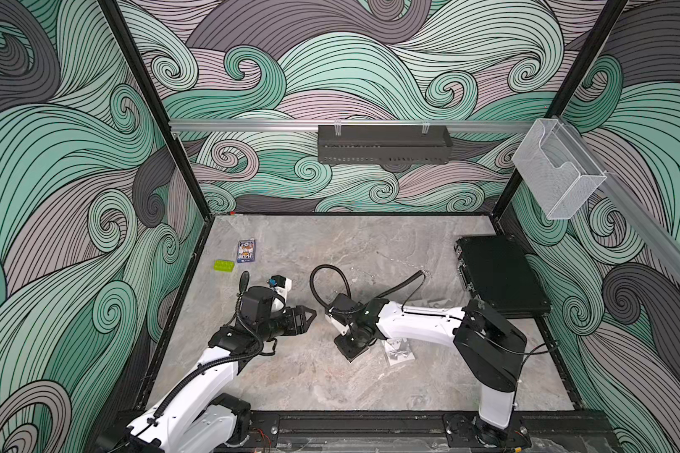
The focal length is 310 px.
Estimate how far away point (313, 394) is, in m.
0.81
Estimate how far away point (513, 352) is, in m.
0.44
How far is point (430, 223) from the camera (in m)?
1.20
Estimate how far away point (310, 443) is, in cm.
73.7
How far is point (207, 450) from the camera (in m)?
0.56
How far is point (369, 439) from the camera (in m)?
0.74
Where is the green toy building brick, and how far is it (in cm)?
(226, 266), 105.5 cm
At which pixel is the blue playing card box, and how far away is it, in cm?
(246, 248), 110.4 cm
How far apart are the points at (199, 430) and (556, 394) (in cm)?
86.7
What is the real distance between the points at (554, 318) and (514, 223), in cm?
37.3
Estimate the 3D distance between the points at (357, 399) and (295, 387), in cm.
16.9
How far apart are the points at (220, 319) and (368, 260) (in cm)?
52.7
